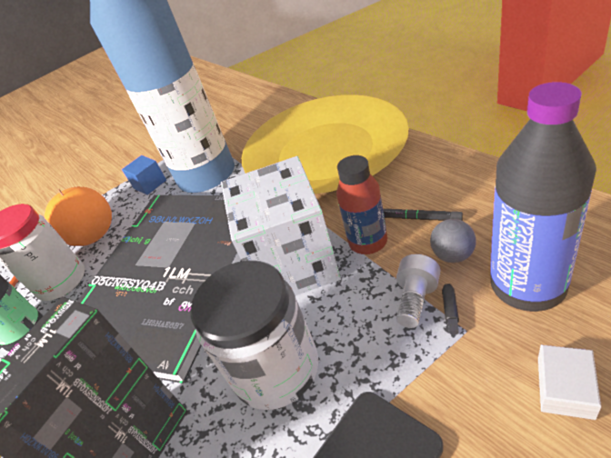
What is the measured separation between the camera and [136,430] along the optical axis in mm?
364

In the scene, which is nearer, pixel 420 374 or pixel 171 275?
pixel 420 374

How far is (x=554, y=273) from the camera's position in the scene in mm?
373

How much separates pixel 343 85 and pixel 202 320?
2.015m

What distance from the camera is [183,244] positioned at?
55.6cm

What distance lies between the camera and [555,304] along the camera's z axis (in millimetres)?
405

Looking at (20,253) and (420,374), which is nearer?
(420,374)

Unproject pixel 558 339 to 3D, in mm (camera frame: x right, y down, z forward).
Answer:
(207, 90, 385)

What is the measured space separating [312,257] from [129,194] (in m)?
0.365

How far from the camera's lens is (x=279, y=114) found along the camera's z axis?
28.14 inches

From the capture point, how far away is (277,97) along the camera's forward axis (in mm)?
802

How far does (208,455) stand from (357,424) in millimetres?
125

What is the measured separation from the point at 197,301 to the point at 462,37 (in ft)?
7.573

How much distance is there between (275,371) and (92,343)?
13.0cm

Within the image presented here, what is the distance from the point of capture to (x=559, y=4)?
1477 mm

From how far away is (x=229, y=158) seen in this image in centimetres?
66.3

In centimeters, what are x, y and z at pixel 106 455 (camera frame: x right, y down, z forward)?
(-14.3, 16.4, 34.2)

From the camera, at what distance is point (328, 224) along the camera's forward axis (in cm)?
54.7

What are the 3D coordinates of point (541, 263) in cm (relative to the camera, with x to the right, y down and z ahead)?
(18.3, 2.6, 36.5)

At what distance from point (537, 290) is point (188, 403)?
0.316 meters
